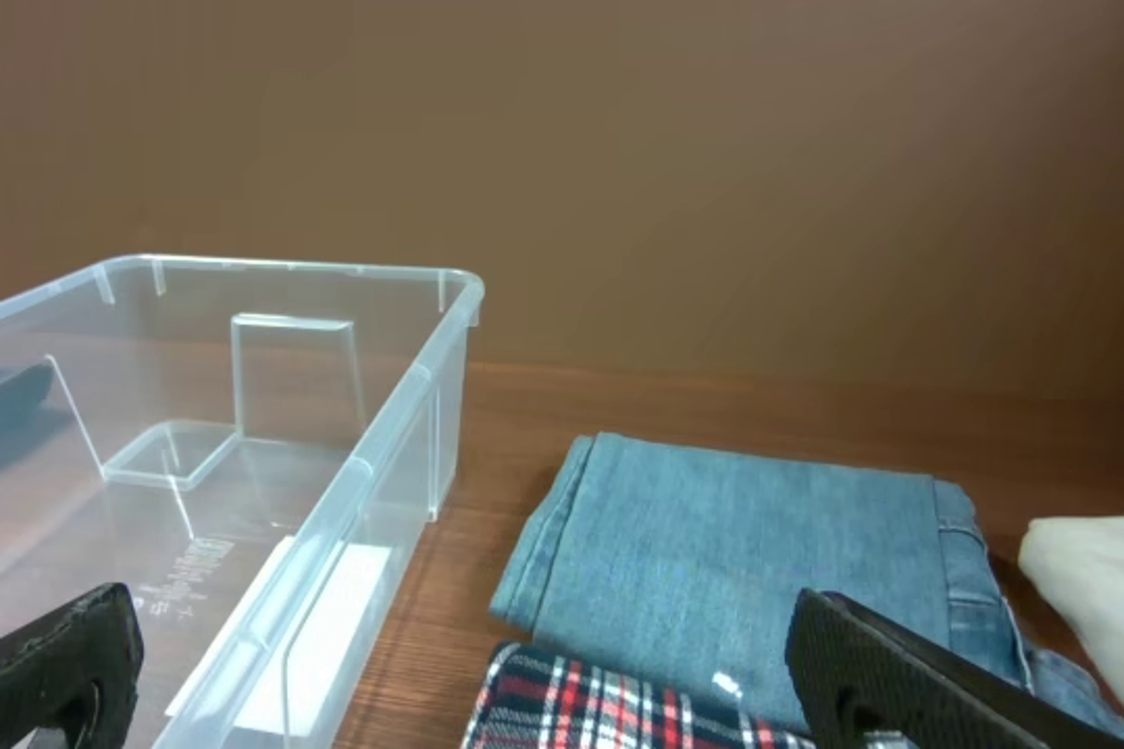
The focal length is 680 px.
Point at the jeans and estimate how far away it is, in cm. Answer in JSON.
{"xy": [679, 537], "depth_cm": 34.1}
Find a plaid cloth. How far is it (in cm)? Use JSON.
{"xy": [558, 704], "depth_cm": 24.5}
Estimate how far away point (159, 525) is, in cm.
41.5
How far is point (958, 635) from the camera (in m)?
0.282
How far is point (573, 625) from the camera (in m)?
0.305
